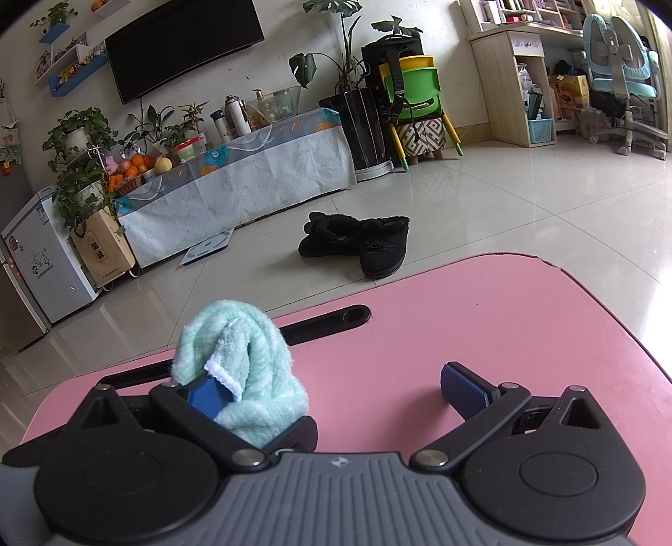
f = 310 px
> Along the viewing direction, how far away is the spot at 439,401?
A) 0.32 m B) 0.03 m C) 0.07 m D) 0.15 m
D
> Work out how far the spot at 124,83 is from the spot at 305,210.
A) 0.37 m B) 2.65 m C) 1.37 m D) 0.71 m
C
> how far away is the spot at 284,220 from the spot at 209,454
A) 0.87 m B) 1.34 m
B
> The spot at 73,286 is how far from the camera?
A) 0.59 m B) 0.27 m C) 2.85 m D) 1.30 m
D
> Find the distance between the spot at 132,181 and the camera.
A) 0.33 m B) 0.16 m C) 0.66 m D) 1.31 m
D
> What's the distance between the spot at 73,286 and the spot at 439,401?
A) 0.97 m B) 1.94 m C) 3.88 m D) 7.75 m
B
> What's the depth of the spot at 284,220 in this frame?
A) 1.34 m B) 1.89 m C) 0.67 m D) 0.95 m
A
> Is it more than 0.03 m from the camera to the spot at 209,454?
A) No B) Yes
B
